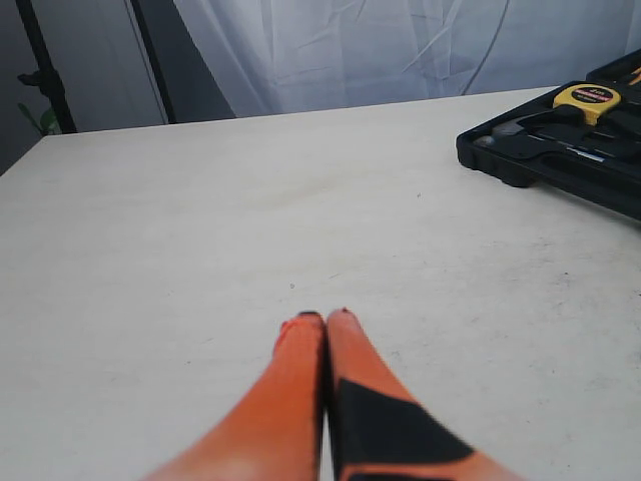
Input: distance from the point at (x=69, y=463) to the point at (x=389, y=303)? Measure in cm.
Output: 23.0cm
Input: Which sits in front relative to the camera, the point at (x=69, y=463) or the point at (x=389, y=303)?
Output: the point at (x=69, y=463)
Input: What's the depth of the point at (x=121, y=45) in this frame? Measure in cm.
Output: 100.7cm
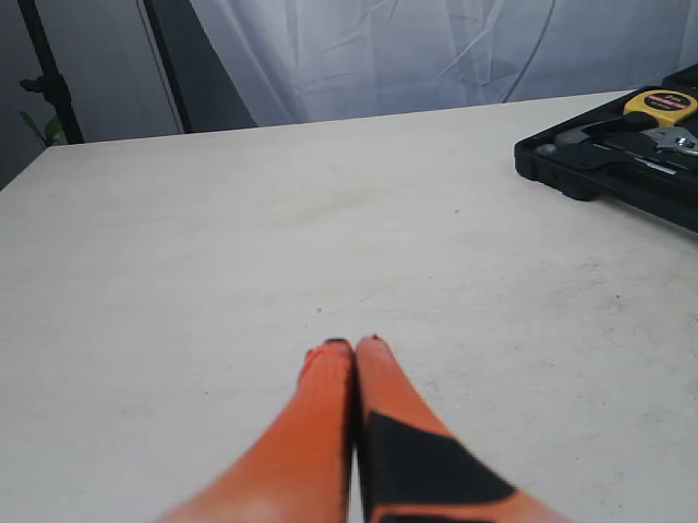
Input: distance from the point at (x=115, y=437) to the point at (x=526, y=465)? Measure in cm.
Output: 23.7cm
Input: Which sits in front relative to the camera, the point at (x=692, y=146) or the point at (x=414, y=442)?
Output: the point at (x=414, y=442)
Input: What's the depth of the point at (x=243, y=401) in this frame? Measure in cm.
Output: 33.9cm
